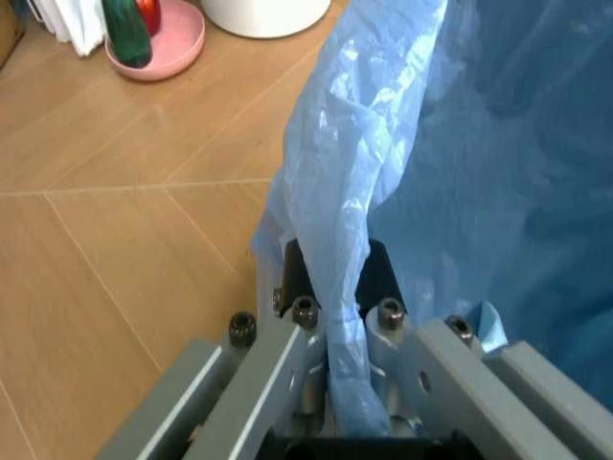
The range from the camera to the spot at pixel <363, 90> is 3.9 inches.
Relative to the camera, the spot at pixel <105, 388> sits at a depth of 15.2 inches.
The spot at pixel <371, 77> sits 4.0 inches from the camera.
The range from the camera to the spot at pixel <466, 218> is 8.7 inches.
